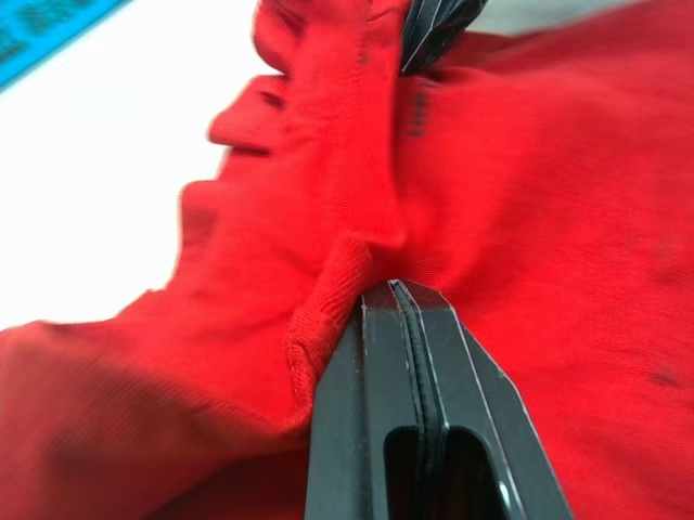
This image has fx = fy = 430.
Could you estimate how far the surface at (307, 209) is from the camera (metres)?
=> 0.113 metres
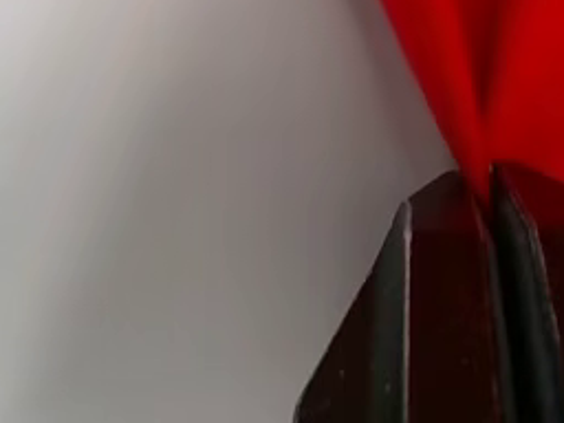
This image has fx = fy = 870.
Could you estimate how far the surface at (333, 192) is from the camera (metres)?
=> 0.089 metres
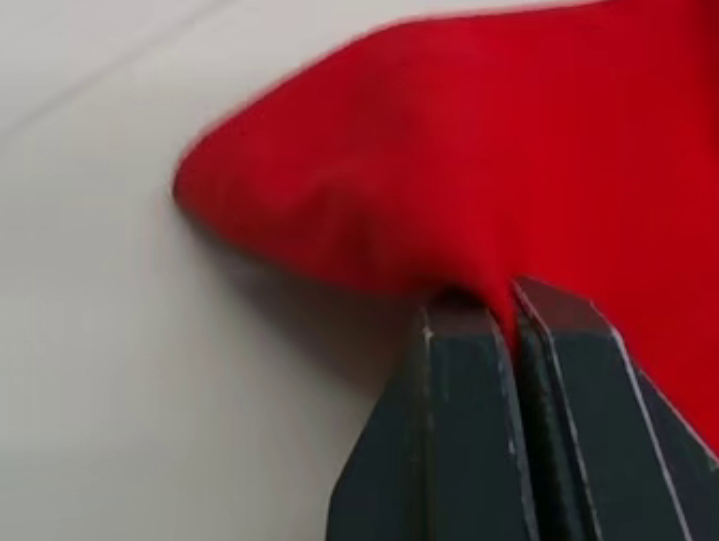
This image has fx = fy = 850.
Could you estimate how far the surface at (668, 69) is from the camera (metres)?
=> 0.130 metres
